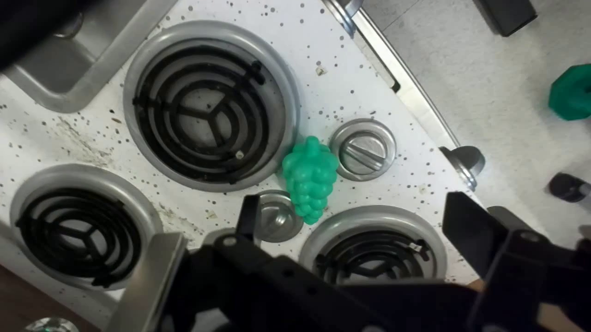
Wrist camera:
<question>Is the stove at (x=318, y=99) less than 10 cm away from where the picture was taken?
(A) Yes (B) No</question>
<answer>B</answer>
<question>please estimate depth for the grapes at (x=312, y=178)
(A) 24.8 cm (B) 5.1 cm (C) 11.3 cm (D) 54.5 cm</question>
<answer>A</answer>
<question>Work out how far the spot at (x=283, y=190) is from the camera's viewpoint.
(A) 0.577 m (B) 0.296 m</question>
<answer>B</answer>
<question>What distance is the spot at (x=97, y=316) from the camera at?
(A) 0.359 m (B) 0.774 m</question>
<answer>A</answer>
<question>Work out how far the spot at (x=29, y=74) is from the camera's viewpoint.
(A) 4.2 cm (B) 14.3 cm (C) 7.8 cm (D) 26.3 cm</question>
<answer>D</answer>
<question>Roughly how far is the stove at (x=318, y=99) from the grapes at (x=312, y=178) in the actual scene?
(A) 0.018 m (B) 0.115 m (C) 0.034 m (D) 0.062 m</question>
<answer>D</answer>
